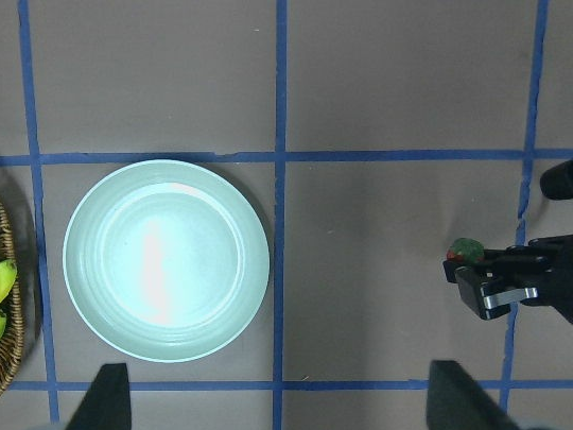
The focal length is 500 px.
**Question:** Would you say the plate at pixel <166, 248> is left or right of the gripper?
**Answer:** It's left for the plate at pixel <166, 248>.

**Question:** How far in front of the tool tip does the plate at pixel <166, 248> sit along the tool axis, ignoring sideways offset?
**Answer:** 0.333 meters more.

